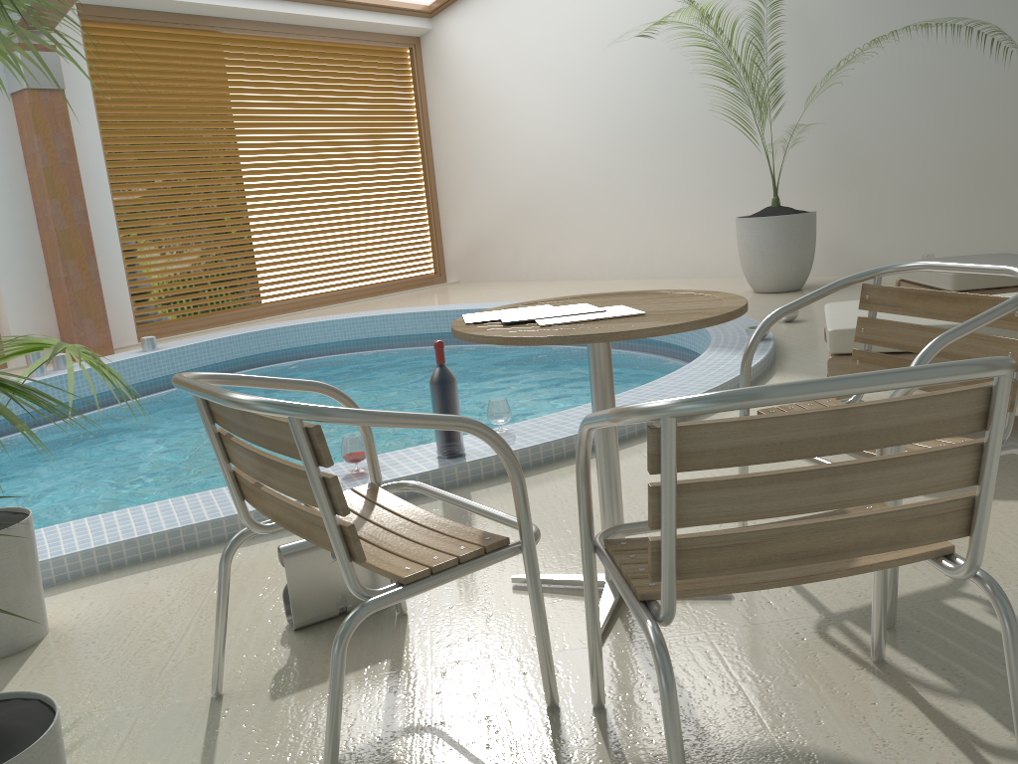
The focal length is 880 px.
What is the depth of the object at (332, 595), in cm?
226.0
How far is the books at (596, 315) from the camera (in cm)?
202.7
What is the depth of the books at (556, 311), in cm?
209.4
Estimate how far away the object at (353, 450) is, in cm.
321.6
